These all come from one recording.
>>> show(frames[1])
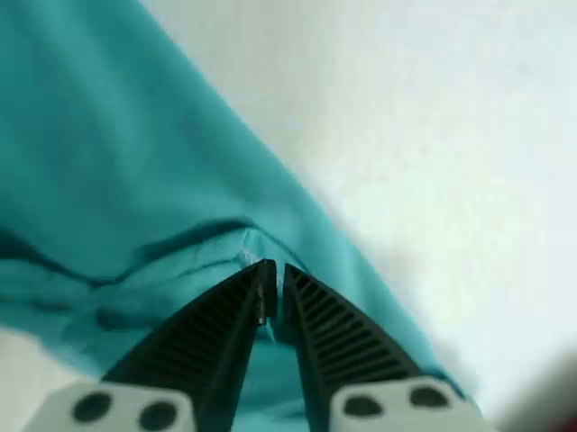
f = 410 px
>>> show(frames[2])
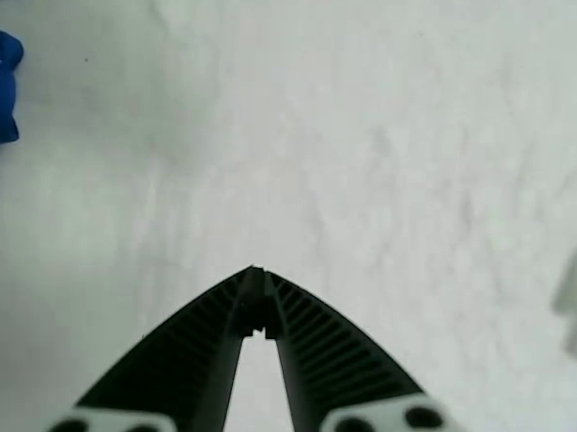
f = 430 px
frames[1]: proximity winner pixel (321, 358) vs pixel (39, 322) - pixel (321, 358)
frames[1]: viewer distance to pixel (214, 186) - 14.8 centimeters
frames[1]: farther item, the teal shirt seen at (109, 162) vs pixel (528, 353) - pixel (528, 353)
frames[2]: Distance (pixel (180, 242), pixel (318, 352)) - 8.7 centimeters
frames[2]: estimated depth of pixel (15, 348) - 18.0 centimeters
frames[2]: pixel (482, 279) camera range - 17.2 centimeters
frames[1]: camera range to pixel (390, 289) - 17.0 centimeters
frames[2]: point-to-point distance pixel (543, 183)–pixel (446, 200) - 3.5 centimeters
